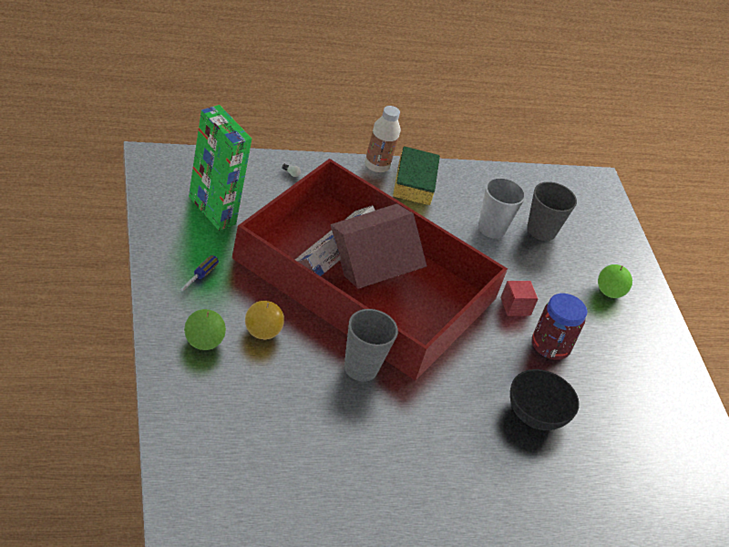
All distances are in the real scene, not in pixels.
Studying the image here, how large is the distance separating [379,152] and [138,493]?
826 mm

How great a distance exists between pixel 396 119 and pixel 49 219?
106.5 cm

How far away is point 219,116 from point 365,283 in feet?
1.205

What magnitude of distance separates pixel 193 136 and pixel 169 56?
0.347 m

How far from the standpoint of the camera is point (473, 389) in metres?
2.047

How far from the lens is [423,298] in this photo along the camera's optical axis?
7.115ft

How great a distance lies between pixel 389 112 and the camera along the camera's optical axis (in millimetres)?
2318

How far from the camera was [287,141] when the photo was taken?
3401mm

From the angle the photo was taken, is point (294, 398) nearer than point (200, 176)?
Yes

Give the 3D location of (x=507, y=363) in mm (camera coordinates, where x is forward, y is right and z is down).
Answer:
(2104, 235, 148)

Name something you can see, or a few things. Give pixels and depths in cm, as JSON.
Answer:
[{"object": "cup", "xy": [549, 210], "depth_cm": 228.4}, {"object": "box", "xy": [220, 167], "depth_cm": 211.5}]

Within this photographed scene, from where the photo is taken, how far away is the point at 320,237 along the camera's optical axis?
7.300ft

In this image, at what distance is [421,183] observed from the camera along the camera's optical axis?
233.3 cm

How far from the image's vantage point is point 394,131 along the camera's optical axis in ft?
7.654

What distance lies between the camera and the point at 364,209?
2.232 m

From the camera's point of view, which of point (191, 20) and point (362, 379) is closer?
point (362, 379)

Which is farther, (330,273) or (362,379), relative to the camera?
(330,273)

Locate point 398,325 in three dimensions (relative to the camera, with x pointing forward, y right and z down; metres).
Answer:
(2.110, 0.057, 0.087)
